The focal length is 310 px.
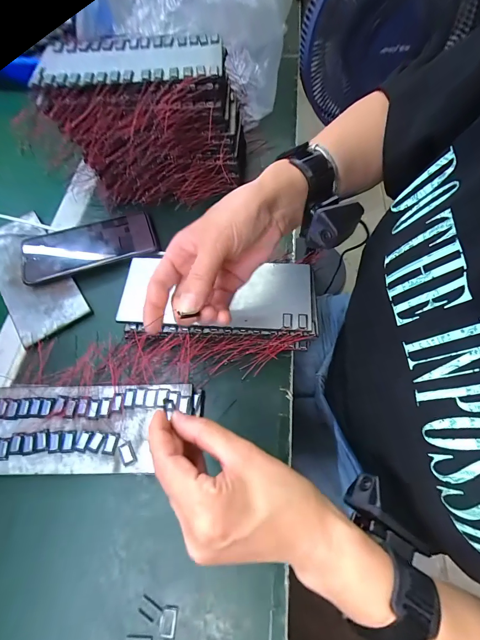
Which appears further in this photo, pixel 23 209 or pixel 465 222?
pixel 23 209

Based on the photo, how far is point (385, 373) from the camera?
0.881 feet

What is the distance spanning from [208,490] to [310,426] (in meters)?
0.31

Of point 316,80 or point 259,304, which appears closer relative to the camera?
point 259,304

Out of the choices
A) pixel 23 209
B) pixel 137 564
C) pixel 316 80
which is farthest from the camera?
pixel 316 80

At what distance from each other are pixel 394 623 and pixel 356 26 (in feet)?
2.58

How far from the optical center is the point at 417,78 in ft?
0.93

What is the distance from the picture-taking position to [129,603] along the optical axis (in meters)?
0.25

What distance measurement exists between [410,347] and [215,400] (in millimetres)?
189

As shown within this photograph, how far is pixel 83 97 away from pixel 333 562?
1.568 feet

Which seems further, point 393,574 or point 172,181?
point 172,181

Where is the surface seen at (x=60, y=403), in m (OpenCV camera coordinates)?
(-0.179, 0.083, 0.310)

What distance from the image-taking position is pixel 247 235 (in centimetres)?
24.5

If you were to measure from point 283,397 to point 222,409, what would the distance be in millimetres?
64

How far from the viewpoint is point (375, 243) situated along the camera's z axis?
0.956 feet

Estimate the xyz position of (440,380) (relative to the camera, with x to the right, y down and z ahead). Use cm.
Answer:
(14.1, 4.3, 21.9)

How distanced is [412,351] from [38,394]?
0.35 meters

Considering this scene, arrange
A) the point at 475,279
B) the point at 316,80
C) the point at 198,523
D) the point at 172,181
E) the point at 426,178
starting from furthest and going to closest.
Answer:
the point at 316,80
the point at 172,181
the point at 426,178
the point at 475,279
the point at 198,523

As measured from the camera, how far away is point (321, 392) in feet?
1.51

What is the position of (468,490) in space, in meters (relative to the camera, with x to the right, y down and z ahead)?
(0.141, 0.105, 0.192)

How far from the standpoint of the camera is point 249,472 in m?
0.20

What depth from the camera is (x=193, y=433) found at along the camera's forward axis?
21.7 centimetres

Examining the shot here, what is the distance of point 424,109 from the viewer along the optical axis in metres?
0.25
